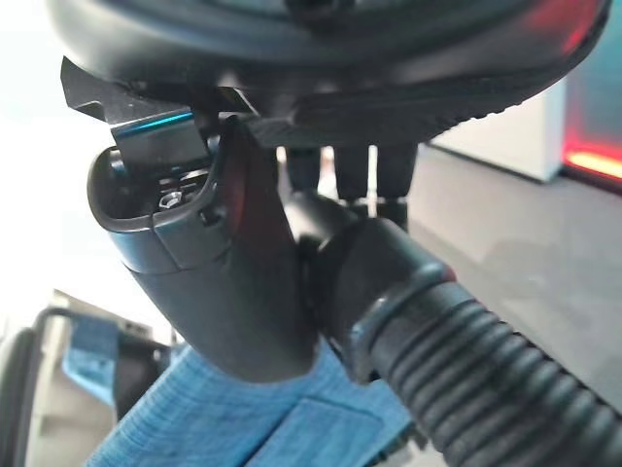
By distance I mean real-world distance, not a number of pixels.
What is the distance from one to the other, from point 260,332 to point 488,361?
64mm

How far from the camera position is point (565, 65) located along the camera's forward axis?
6.5 centimetres

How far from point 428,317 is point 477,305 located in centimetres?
1.3

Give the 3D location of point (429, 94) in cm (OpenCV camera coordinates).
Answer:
(2.7, -3.4, 6.8)

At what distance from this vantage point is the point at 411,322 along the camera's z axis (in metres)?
0.08

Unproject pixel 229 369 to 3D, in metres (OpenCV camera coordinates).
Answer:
(-0.029, 0.045, 0.106)

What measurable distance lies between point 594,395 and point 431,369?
0.106 feet

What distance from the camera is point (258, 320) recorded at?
0.305ft

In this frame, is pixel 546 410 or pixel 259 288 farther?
pixel 259 288

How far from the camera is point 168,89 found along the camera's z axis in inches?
2.74

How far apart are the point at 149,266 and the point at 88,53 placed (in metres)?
0.05

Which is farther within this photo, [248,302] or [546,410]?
[248,302]

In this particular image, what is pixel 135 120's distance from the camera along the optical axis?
70 millimetres

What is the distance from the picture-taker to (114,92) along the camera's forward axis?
7.2cm

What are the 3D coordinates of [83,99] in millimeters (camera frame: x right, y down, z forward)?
(-56, -36, 72)

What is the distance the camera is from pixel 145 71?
0.206 feet

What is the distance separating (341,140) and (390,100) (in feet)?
0.07

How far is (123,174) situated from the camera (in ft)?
0.25

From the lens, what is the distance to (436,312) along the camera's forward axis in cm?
7.7

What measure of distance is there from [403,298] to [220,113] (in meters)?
0.07
